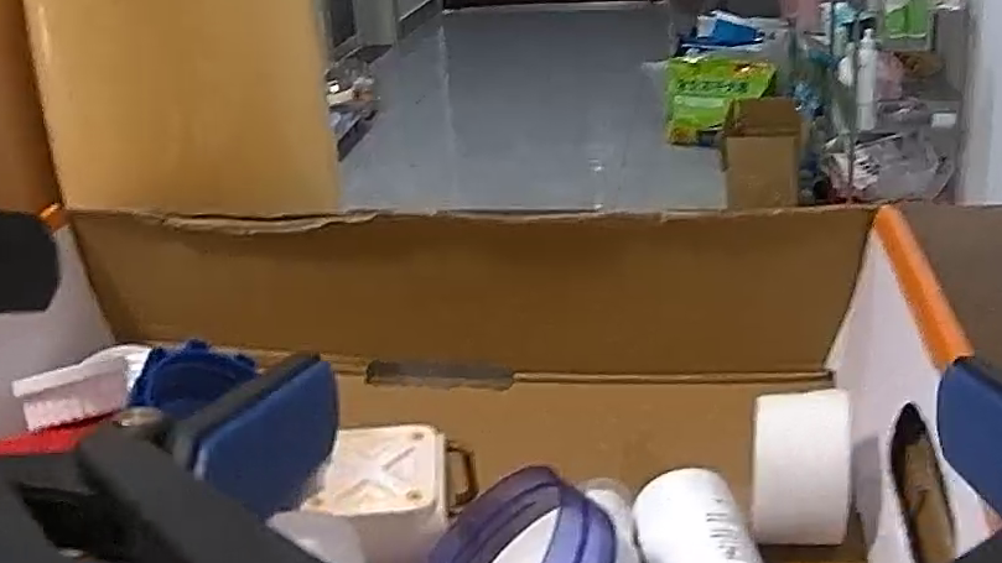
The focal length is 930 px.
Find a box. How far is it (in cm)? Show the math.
Position in the image: (764, 126)
Edge pixels: (722, 153), (799, 153)
Size in pixels = 799 - 722 = 77 px
True size ≈ 17.0 cm
Distance = focal length × true size / size in pixels = 930 × 17.0 / 77 = 205.3 cm
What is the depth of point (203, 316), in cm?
33.9
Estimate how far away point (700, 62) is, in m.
2.694
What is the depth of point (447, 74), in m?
3.669
